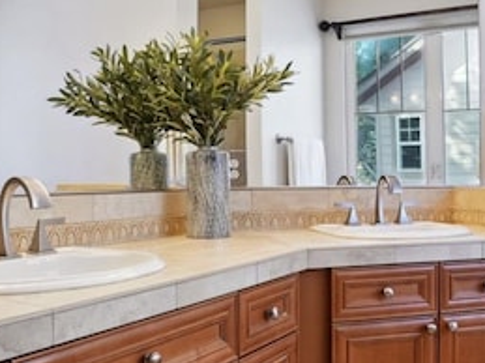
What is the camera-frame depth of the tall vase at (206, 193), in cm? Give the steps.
Edge pixels: (208, 148), (209, 239)
Physical span across the line of sight ≈ 29.0 cm
Span in pixels = √((209 - 208)² + (239 - 148)²) = 91 px
Focal length ≈ 600 px
Distance = focal length × physical span / span in pixels = 600 × 29.0 / 91 = 191.2 cm
